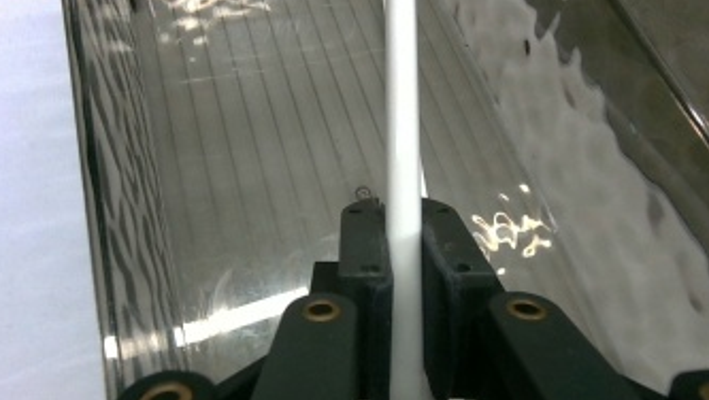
How much distance separates the camera from the spot at pixel (x=179, y=194)? Roughly is fine. Reply in plain English.

I'd estimate 7 inches.

Who's farther from the camera here, the spot at pixel (x=203, y=281) or the spot at pixel (x=194, y=103)? Reply in plain English.

the spot at pixel (x=194, y=103)

dist the spot at pixel (x=139, y=135) to the spot at pixel (x=150, y=194)? Roughly is fine. Reply in plain English.

About 1 inch, straight-line.

depth of the spot at pixel (x=11, y=328)
Roughly is fine. Reply in plain English.

I'd estimate 6 inches.

Which of the spot at pixel (x=150, y=194) and the spot at pixel (x=120, y=130) is at the front, depth-wise? Reply in plain English.

The spot at pixel (x=120, y=130) is closest.

